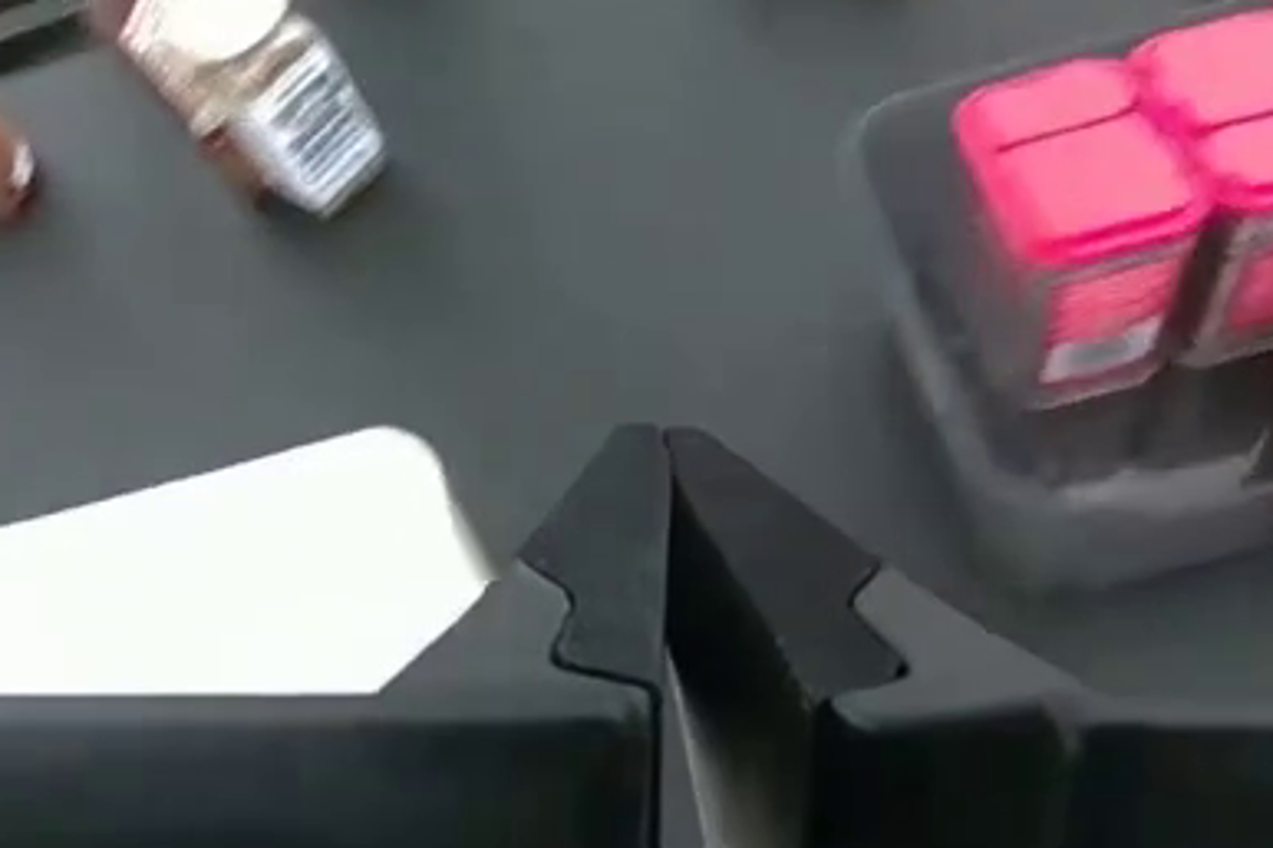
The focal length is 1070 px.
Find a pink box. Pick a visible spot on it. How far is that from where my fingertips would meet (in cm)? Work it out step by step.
Where the fingertips would meet: pixel (673, 463), depth ~ 10.9 cm
Pink box: pixel (1086, 242), depth ~ 27.6 cm
Forward = object depth - fingertip depth = 27.6 - 10.9 = 16.7 cm
Right of the fingertips ~ 12.4 cm
Down from the fingertips ~ -2.9 cm
Total distance = sqrt(forward**2 + right**2 + down**2) = sqrt(16.7**2 + 12.4**2 + (-2.9)**2) = 21.0 cm
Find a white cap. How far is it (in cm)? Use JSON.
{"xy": [222, 18], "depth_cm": 40.7}
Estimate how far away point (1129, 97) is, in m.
0.296
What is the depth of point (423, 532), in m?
0.281
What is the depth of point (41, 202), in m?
0.542
